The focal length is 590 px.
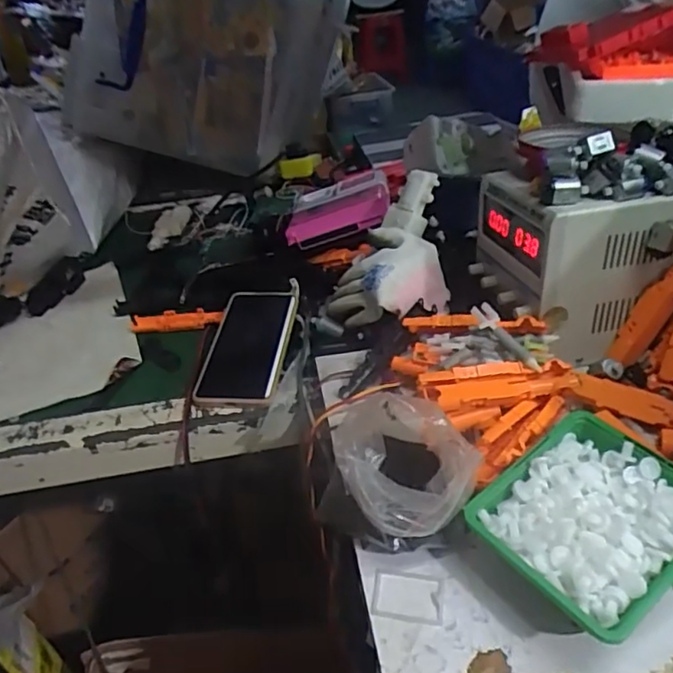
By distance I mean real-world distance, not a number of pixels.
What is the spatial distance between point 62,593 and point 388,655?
789mm

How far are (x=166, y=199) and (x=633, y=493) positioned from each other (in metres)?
0.80

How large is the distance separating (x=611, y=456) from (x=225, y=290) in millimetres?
445

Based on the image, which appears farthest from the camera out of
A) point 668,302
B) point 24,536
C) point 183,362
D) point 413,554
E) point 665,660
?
point 24,536

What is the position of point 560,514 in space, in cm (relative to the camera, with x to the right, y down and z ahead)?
(13.8, 11.0, 36.4)

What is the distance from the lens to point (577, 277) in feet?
1.55

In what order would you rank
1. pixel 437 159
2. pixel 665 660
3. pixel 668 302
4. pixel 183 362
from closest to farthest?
pixel 665 660 < pixel 668 302 < pixel 183 362 < pixel 437 159

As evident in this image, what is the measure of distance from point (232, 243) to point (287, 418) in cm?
33.4

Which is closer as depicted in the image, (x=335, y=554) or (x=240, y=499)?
(x=335, y=554)

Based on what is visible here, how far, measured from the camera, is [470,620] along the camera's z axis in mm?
369

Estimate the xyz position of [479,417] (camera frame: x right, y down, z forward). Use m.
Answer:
(0.111, 0.063, 0.460)

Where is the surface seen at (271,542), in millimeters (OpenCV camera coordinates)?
(-103, 325, 932)

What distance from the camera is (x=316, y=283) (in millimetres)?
702

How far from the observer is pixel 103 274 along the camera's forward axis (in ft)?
2.55

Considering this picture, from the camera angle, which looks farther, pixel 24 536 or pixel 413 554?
pixel 24 536

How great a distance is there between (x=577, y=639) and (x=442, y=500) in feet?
0.37

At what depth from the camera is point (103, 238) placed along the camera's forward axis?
2.774 feet

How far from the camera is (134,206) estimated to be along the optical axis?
93.0cm

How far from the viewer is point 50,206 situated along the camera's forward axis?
668mm

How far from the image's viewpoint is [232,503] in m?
0.88

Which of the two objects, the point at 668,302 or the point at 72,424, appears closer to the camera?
the point at 668,302

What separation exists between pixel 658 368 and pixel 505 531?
221mm

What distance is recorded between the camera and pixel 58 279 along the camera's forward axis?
2.432 ft
